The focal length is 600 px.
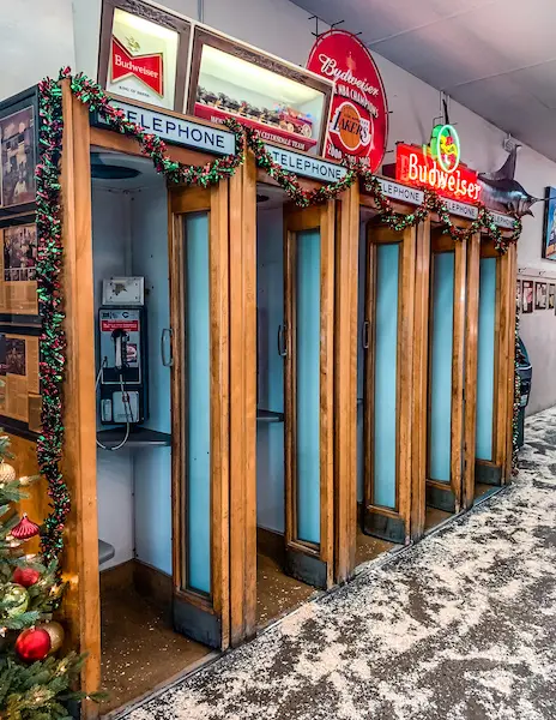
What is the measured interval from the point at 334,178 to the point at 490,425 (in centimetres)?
361

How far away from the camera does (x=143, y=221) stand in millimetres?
3672

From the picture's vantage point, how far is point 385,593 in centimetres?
385

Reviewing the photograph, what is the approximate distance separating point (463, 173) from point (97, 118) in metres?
3.92

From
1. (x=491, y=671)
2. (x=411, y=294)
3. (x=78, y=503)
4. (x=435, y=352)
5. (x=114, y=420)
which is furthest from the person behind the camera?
(x=435, y=352)

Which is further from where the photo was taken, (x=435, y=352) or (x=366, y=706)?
(x=435, y=352)

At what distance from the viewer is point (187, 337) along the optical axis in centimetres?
332

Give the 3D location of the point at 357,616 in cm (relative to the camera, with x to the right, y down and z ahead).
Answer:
(48, 153, 356)

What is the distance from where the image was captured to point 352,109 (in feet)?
14.9

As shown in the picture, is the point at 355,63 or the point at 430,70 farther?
the point at 430,70

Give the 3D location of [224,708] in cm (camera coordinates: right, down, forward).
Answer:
(-24, 159, 272)

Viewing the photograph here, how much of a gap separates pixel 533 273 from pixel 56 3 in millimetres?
8113

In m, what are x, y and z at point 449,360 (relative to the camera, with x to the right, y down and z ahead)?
(1.55, 0.01, 5.38)

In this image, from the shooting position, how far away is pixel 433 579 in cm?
407

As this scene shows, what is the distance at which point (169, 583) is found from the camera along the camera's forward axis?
11.8 ft

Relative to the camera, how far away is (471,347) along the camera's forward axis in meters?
5.40

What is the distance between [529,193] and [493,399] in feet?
14.5

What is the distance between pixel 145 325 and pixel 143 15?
1.67 meters

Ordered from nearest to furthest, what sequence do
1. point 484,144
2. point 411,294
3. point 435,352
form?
point 411,294 < point 435,352 < point 484,144

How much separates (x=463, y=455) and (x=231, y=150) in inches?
142

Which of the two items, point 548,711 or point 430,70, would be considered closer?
point 548,711

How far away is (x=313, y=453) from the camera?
400 centimetres

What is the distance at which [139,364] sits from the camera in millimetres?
3578
